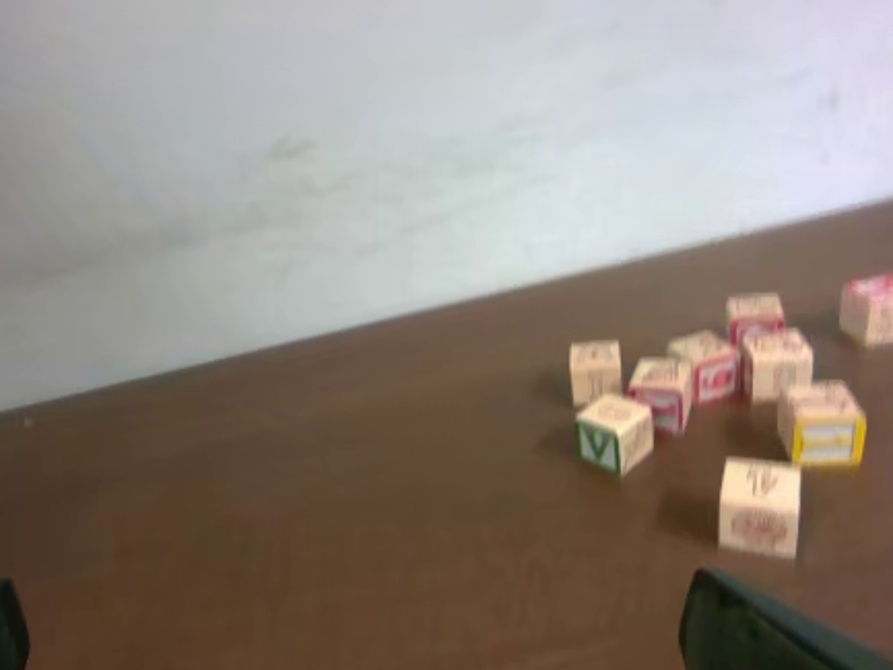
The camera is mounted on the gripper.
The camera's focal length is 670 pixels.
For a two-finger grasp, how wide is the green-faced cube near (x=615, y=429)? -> ~0.045 m
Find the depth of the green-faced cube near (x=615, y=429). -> ~0.359 m
